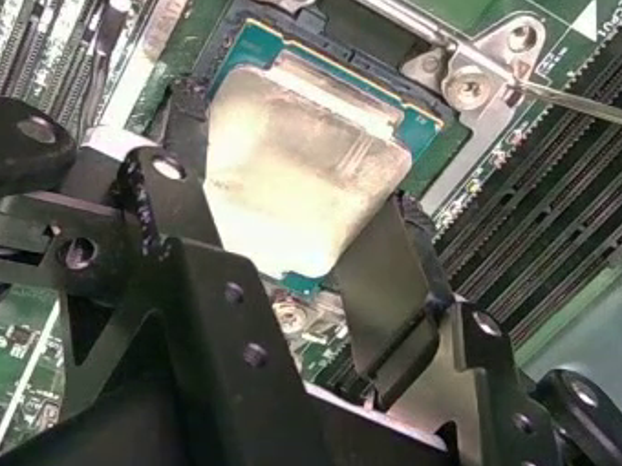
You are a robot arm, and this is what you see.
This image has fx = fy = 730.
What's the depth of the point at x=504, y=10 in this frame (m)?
0.142 m
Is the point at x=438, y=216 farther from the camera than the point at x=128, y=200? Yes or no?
yes
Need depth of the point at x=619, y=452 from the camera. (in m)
0.107 m
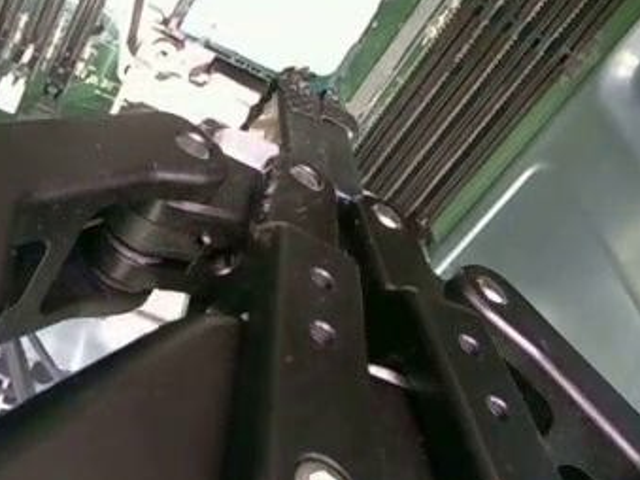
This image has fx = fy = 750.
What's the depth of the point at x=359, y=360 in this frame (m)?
0.084 m
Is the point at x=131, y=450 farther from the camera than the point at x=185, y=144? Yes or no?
no
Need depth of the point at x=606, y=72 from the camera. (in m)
0.222 m
